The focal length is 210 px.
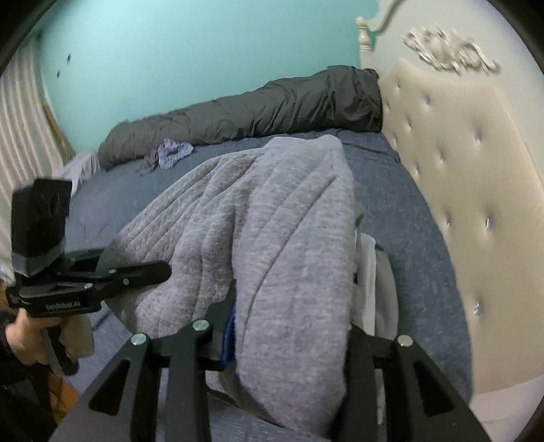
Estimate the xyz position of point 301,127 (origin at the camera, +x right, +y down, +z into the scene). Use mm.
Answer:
(124, -441, 788)

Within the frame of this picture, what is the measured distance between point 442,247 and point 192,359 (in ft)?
1.438

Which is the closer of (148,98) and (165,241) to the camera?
(165,241)

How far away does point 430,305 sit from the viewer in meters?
0.248

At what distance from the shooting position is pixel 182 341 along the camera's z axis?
62 mm

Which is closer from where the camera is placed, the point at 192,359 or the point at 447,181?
the point at 192,359

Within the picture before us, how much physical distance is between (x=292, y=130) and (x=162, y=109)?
0.950m

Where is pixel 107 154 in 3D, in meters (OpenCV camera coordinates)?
(-1.095, -0.527, 1.002)

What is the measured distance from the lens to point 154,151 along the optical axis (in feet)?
3.075

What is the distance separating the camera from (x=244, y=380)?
62 millimetres

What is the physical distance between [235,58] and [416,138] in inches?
39.05

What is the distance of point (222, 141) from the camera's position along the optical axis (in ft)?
2.980

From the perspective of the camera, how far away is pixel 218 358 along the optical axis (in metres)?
0.059

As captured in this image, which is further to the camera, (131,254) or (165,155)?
(165,155)

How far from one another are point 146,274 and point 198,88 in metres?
1.273

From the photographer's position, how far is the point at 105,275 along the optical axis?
125 mm

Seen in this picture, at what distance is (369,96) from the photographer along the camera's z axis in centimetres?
57.6

